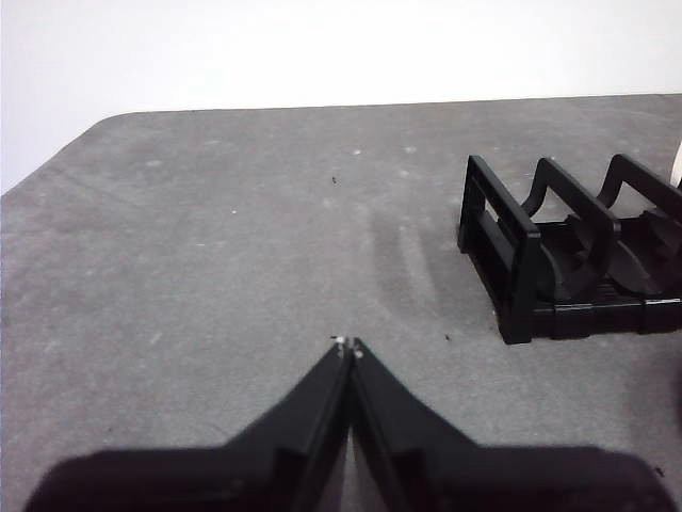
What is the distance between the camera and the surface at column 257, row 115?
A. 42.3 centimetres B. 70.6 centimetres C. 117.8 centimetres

B.

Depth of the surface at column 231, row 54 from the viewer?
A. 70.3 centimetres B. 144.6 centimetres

A.

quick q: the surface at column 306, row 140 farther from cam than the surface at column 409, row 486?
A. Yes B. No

A.

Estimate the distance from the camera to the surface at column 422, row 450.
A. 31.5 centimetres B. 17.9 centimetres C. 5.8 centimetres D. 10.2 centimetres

C.

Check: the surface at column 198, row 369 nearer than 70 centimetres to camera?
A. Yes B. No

A.

